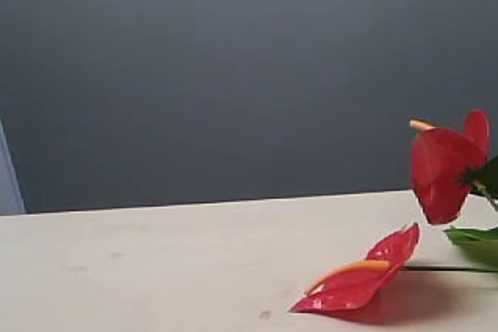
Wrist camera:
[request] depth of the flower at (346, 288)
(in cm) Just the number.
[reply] 52.9
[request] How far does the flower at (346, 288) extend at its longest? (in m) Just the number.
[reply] 0.088
